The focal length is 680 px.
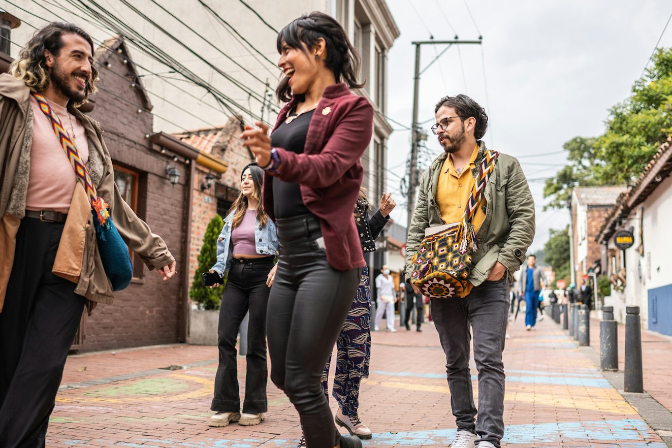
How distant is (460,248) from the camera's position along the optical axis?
3.74 m

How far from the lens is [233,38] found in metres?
21.8

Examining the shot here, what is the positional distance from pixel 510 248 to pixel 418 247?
0.55 m

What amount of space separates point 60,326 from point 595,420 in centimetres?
422

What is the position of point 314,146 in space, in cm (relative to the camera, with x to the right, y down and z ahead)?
(-9, -30, 268)

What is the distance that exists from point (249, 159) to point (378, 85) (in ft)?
54.0

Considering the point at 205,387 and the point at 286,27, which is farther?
the point at 205,387

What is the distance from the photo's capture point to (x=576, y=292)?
40.2m

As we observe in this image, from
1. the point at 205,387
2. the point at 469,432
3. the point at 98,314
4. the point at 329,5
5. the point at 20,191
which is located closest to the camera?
the point at 20,191

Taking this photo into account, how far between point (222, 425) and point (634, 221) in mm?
20934

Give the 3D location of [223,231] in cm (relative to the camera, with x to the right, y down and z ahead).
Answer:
(-88, 6, 522)

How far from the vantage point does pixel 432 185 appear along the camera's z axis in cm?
414

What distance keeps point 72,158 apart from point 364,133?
4.09ft

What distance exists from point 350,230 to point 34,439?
4.95 ft

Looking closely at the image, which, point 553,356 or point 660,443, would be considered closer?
point 660,443

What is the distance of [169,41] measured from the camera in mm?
21645

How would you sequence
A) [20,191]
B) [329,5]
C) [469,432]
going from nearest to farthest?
[20,191] < [469,432] < [329,5]

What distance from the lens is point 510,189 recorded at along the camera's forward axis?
3.92 metres

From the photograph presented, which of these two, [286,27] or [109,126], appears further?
[109,126]

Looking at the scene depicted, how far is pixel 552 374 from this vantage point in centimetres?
850

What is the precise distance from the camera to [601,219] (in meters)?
46.4

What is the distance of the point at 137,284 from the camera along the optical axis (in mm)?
11388

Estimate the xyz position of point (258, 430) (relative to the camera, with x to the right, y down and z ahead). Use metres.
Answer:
(-0.54, 1.46, 4.69)
